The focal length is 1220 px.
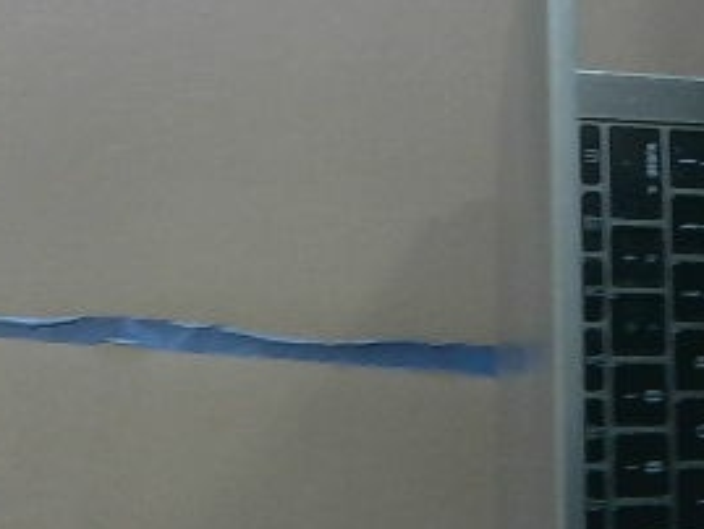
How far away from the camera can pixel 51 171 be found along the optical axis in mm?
398

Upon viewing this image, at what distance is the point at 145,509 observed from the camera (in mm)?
385

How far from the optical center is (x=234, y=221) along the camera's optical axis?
0.391m

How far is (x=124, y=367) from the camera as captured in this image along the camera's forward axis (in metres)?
0.390

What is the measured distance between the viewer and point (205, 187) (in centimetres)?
39.3

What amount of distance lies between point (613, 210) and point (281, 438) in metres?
0.124

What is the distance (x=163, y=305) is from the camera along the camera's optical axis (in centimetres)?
39.1

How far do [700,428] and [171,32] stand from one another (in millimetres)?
208

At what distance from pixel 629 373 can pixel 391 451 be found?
0.078 metres

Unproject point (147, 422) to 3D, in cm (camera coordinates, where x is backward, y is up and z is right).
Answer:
(-38.8, -4.9, -6.2)

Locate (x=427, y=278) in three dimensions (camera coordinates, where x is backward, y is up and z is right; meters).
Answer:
(-0.384, -0.004, 0.024)

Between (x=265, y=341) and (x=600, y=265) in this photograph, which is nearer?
(x=600, y=265)

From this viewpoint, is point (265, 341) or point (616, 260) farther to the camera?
point (265, 341)

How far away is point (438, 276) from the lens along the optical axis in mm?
384

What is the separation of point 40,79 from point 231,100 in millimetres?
62

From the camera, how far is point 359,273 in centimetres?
38.6

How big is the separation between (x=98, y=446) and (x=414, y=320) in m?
0.105

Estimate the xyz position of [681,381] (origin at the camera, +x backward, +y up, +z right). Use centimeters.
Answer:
(-35.7, -3.5, 9.8)

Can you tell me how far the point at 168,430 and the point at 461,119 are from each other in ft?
0.439

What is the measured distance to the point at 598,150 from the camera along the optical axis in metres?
0.367

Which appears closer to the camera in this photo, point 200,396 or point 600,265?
point 600,265
